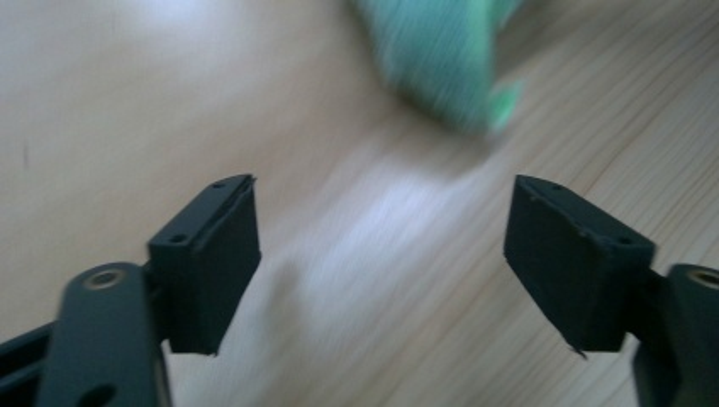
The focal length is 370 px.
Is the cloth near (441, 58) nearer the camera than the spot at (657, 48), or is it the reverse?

cloth near (441, 58)

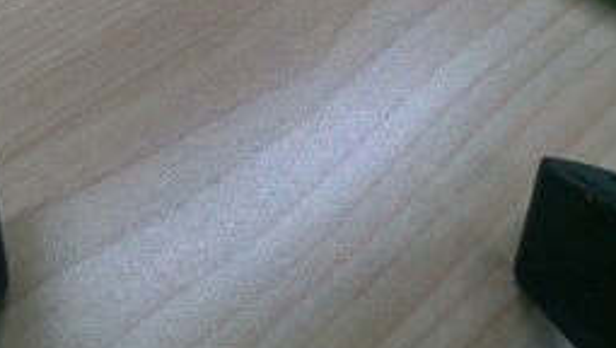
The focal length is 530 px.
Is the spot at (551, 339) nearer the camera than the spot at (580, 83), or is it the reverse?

spot at (551, 339)

